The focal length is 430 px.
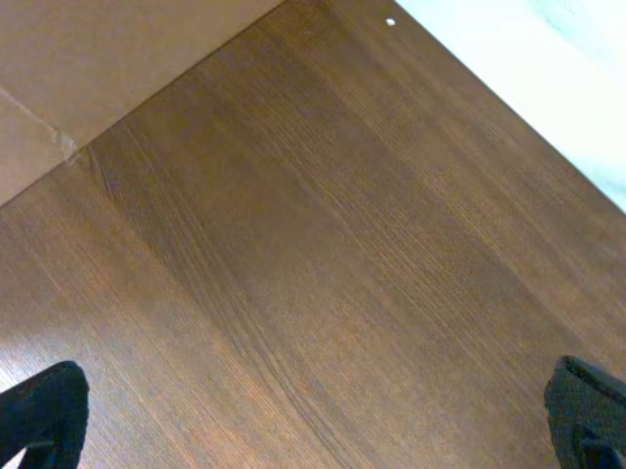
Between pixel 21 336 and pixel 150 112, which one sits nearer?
pixel 21 336

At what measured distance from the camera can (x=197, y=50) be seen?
1.653ft

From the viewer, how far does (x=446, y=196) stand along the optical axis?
472 mm

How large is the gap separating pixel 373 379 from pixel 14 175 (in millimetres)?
432

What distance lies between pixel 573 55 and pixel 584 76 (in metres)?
0.023

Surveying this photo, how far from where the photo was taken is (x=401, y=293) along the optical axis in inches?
17.59

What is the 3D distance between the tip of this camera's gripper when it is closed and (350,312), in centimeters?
35.3

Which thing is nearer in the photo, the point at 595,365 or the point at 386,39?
the point at 595,365

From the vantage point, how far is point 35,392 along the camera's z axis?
0.253 ft

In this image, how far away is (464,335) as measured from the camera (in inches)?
17.11

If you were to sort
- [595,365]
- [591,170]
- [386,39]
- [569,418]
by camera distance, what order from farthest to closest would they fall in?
[386,39] → [591,170] → [595,365] → [569,418]

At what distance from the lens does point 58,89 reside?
0.415 meters

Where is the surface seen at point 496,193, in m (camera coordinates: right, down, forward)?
(0.209, -0.047, 0.472)

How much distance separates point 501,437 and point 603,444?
39.7 cm

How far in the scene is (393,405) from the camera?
0.420 meters

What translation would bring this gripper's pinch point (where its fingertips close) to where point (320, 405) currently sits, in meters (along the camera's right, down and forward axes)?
(0.003, 0.137, 0.327)

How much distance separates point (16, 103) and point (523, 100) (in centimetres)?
52.3

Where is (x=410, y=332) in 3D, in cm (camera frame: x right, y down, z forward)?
(10.2, 10.3, 43.7)

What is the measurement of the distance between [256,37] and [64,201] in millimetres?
295

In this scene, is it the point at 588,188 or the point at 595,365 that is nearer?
the point at 595,365

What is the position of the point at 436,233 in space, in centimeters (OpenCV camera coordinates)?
(13.7, -0.1, 46.2)

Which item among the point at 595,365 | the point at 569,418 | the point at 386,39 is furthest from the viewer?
the point at 386,39

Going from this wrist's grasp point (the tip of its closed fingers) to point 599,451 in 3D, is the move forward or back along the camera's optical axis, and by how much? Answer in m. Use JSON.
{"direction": "back", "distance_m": 0.018}

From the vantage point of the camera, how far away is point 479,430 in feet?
1.352

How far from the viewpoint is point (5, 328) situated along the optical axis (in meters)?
0.449

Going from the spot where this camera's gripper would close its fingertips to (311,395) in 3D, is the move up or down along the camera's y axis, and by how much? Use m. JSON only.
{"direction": "down", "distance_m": 0.128}

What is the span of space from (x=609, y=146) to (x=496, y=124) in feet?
0.400
